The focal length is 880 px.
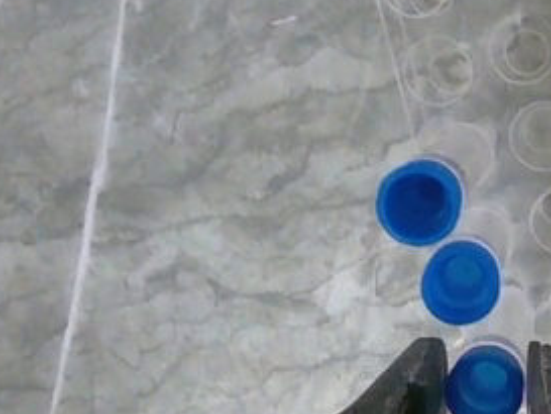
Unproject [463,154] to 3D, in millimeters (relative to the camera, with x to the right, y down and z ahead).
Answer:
(47, -13, 217)

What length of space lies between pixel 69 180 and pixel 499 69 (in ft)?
0.378

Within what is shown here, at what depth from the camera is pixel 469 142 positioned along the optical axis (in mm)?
217

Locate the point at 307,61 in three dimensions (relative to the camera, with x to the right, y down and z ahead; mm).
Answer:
(9, -36, 227)

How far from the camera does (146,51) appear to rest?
239 mm

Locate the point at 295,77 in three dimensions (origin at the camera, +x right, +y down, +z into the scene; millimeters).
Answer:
(6, -32, 229)

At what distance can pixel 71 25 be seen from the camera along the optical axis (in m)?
0.244

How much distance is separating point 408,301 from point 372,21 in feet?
0.235

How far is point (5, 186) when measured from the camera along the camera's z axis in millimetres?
255

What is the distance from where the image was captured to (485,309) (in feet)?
0.444

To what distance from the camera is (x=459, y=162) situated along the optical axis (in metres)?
0.218

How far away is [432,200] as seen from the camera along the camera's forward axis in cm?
13.4

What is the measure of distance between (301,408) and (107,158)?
8.2cm

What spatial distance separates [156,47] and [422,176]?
0.121m

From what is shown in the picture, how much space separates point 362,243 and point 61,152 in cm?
8.1

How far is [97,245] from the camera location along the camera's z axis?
0.250 m

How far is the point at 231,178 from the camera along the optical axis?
23.7 cm
